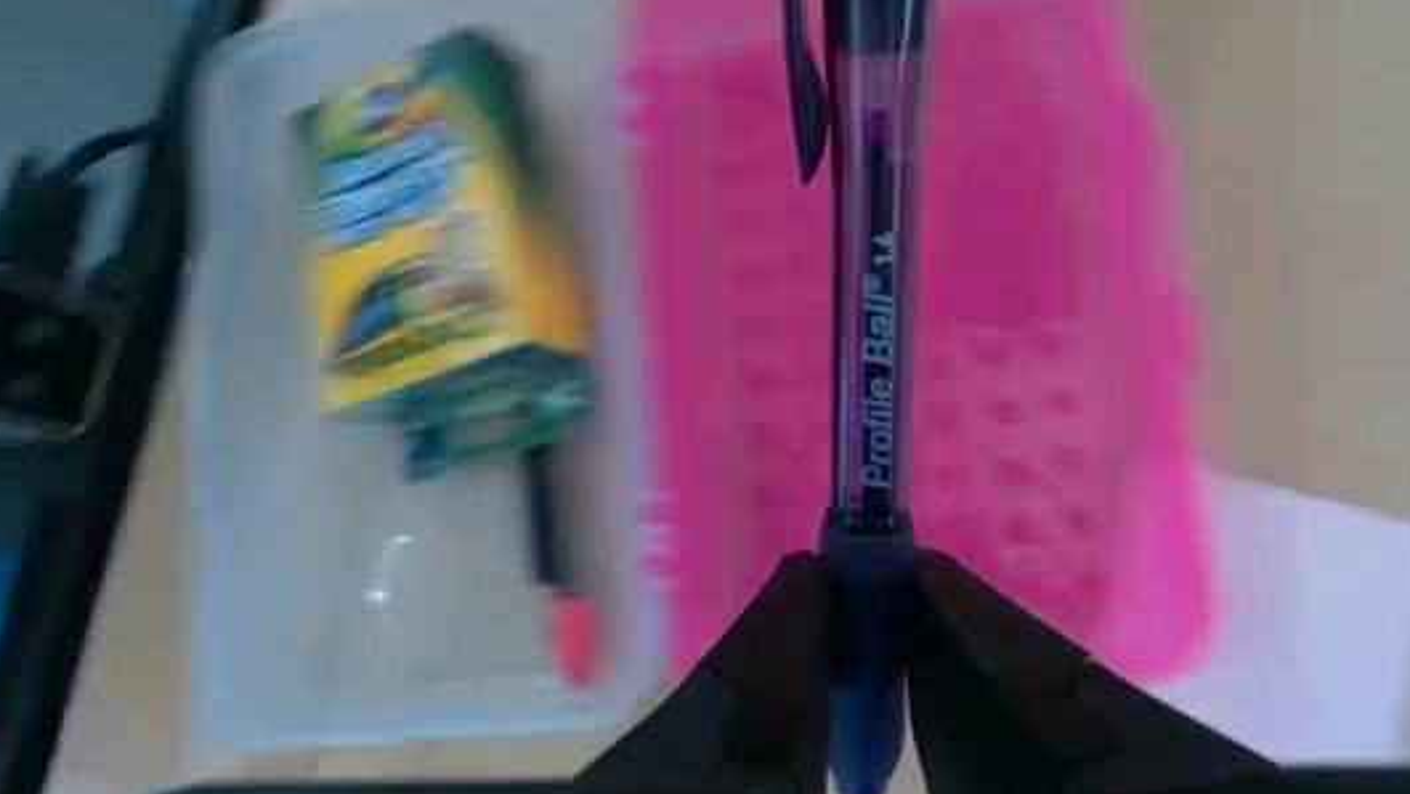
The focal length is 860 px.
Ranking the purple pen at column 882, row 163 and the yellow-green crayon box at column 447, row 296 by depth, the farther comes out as the yellow-green crayon box.
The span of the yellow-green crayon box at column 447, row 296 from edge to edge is 7.2 centimetres.
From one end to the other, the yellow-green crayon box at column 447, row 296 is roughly 10.1 centimetres.
